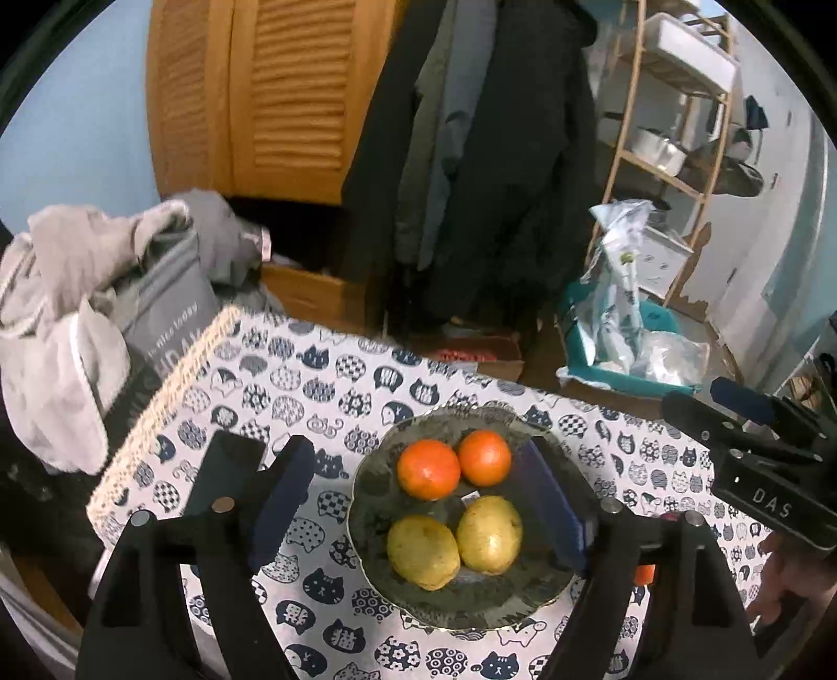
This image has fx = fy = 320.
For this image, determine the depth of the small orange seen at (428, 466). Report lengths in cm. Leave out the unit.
30
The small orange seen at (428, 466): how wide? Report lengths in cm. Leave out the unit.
6
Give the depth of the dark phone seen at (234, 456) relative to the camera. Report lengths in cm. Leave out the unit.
32
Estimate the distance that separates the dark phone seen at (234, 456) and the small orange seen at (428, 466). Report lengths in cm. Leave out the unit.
22
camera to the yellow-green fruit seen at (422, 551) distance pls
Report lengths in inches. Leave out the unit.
9
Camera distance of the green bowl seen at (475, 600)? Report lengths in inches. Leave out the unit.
10
